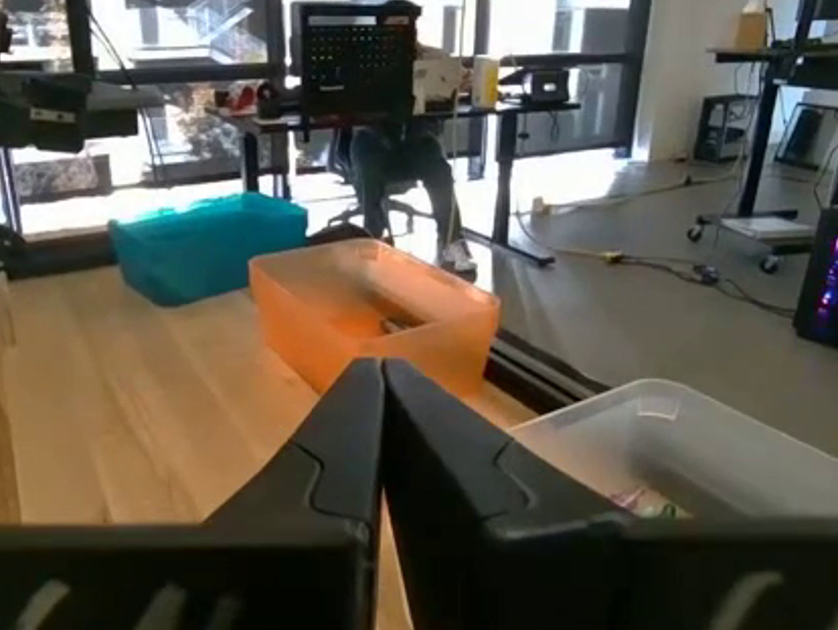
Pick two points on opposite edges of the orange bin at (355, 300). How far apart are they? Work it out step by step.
Actual span ≈ 18.7 cm
Edge pixels: (260, 314), (497, 321)
Apparent span = √((497 − 260)² + (321 − 314)²) = 237 px
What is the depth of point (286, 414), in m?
0.451
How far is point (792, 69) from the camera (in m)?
3.010
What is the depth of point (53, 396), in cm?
47.4
